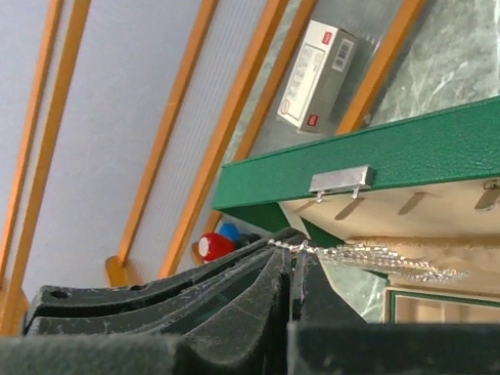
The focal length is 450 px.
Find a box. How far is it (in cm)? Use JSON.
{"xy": [324, 57], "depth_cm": 46.5}
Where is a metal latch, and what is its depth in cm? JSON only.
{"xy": [351, 179], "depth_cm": 17.5}
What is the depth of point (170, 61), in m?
0.70
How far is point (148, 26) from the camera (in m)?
0.68
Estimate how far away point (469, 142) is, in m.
0.15
